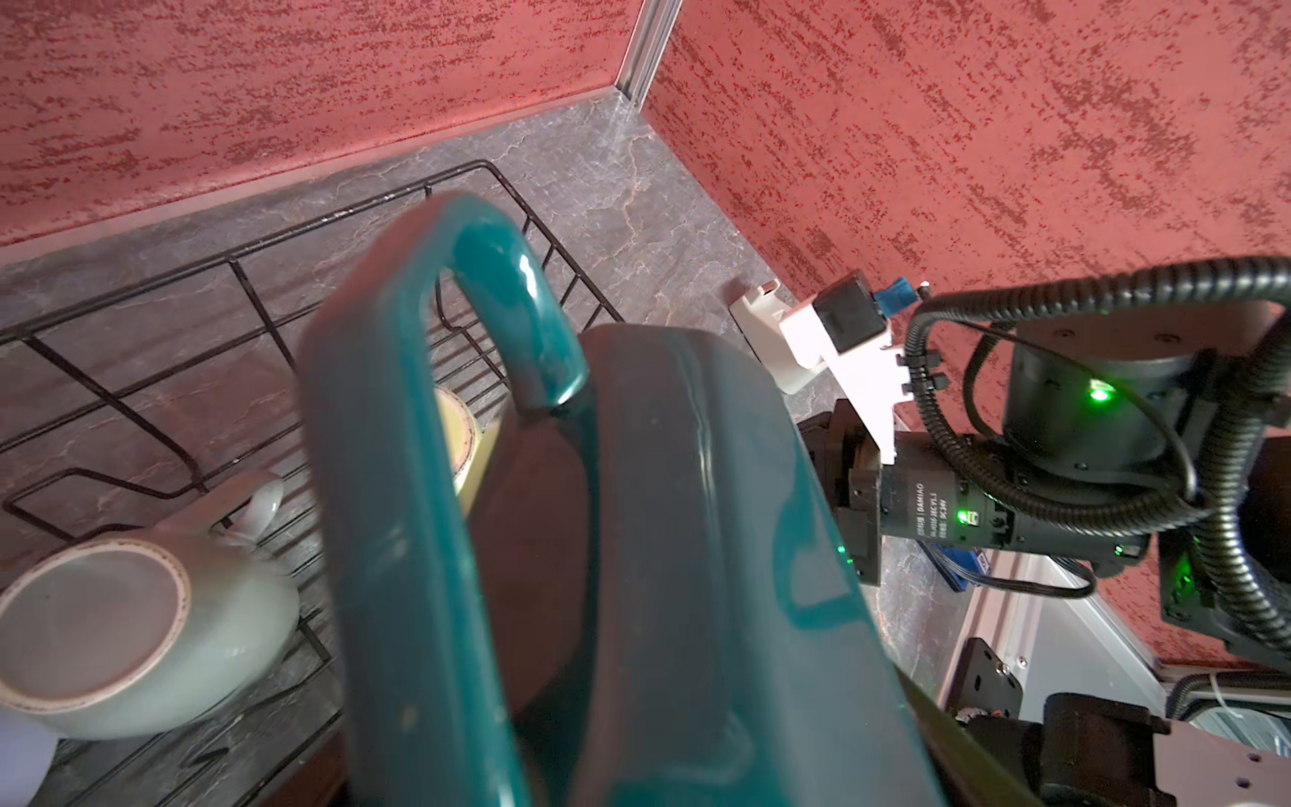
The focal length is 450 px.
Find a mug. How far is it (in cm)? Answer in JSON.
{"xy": [145, 623], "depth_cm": 16.3}
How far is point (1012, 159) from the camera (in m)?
0.435
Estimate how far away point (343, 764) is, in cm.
6.1
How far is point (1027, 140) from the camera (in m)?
0.422
